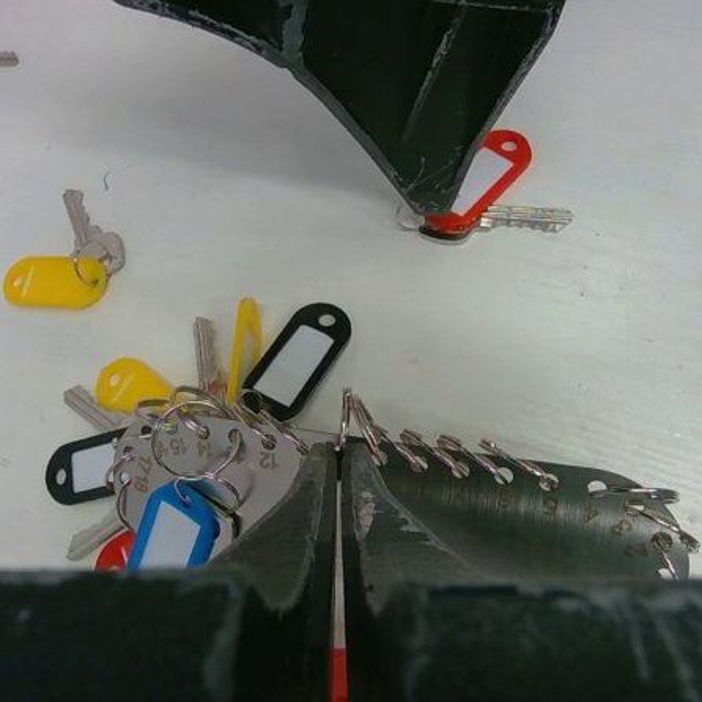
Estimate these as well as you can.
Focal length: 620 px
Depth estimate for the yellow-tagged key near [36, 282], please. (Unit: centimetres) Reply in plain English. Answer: The camera is separated from the yellow-tagged key near [36, 282] by 24.5 cm.
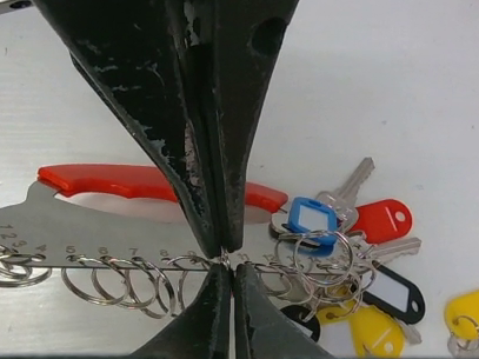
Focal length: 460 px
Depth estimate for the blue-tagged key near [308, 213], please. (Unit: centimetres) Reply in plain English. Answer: The camera is separated from the blue-tagged key near [308, 213] by 19.5 cm.
